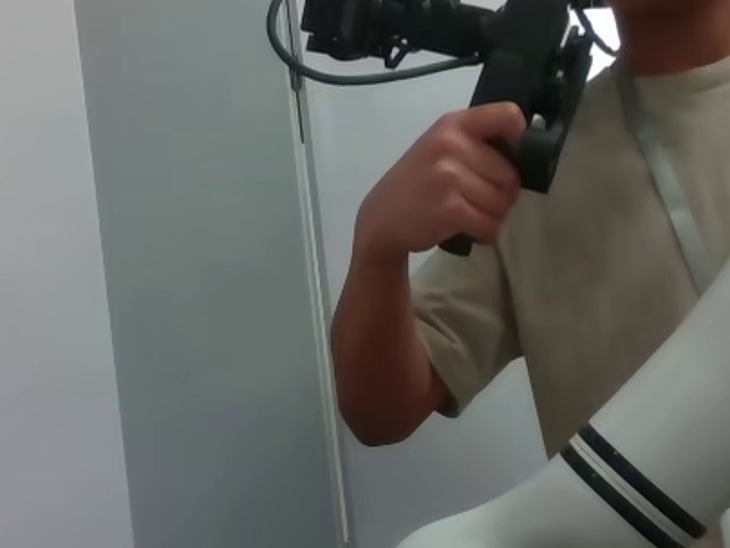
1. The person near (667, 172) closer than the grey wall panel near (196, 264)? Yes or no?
Yes.
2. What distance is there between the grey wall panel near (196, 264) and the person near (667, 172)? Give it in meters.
I'd say 0.650 m.
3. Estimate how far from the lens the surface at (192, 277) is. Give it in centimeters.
I'd estimate 131.9 cm.
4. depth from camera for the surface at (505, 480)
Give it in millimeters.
Close to 1351 mm.
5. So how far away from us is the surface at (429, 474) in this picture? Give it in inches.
About 52.1 in from the camera.
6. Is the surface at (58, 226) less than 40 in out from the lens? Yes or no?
Yes.
